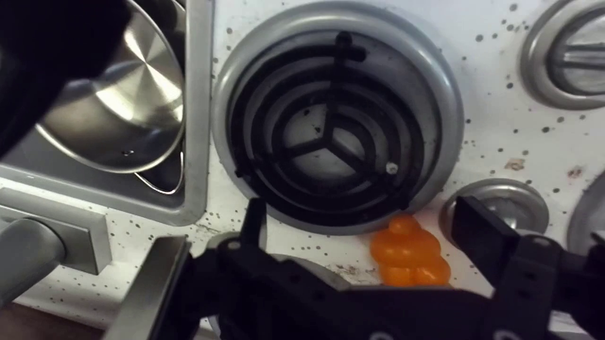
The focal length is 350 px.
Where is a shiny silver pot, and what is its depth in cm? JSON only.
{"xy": [112, 123], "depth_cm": 23.4}
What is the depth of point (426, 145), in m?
0.178
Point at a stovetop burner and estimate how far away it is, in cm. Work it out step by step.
Position in the image: (345, 199)
Edges: (292, 49), (353, 223)
Span in the image = √((353 - 292)² + (223 - 49)²) = 184 px
Physical span ≈ 10.4 cm
Distance = focal length · physical span / span in the image = 350 · 10.4 / 184 = 19.8 cm
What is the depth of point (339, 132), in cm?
18.9
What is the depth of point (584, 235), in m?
0.184
